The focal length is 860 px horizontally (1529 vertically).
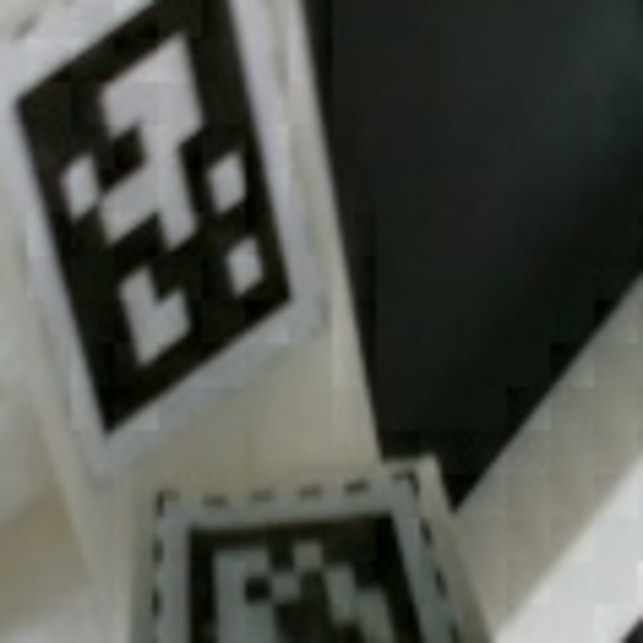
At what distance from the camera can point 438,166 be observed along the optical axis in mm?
193

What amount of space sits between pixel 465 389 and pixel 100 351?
0.113 meters

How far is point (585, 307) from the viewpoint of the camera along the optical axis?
0.209 meters

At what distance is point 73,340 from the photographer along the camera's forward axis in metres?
0.113

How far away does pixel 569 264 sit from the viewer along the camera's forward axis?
206mm

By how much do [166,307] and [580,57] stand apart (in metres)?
0.116

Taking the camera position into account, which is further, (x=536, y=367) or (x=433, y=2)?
(x=536, y=367)

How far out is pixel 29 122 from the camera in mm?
108

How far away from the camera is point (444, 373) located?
0.204 meters

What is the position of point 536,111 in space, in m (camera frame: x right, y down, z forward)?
(0.047, -0.026, 0.196)

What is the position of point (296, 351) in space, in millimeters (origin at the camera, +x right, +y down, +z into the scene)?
(-3, 2, 119)

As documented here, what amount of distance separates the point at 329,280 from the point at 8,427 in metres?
0.051

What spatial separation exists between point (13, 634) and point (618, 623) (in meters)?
0.130

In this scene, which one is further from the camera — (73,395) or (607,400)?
(607,400)

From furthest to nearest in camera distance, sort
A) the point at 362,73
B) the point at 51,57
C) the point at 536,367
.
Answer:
the point at 536,367, the point at 362,73, the point at 51,57

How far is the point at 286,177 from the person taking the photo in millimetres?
115

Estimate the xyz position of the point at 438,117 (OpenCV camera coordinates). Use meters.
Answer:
(0.025, -0.025, 0.191)

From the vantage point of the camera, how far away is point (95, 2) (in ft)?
0.352

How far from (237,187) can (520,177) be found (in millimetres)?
101

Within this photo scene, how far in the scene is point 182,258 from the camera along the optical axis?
11.4 cm

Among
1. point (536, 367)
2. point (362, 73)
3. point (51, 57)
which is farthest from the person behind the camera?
point (536, 367)

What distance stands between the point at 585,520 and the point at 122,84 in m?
0.118
